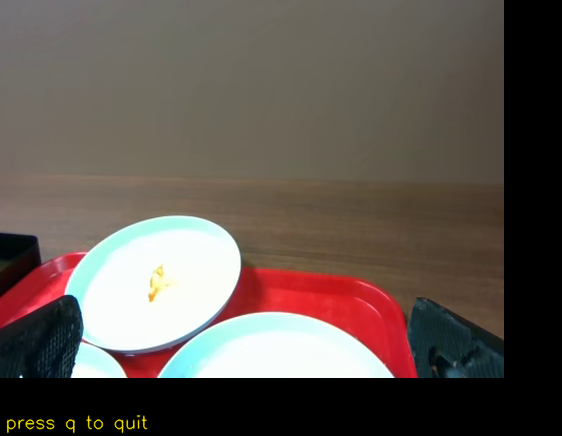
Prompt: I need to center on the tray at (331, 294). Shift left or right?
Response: In this image, the tray at (331, 294) sits on the gripper's right.

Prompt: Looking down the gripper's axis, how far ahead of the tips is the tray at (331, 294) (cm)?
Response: To be level with the tray at (331, 294), the gripper must still advance 20.4 centimeters.

